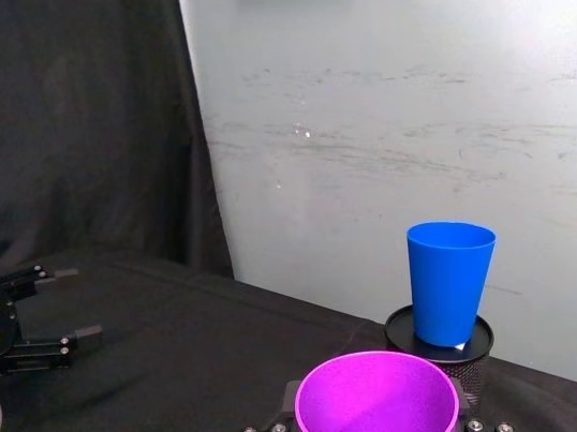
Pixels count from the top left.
How long is the blue cup at pixel (448,252) physically? No need to be exact.
=> 0.10 m
Does the blue cup at pixel (448,252) stretch wider than 0.02 m? Write 1 for yes and 0 for no.
=> 1
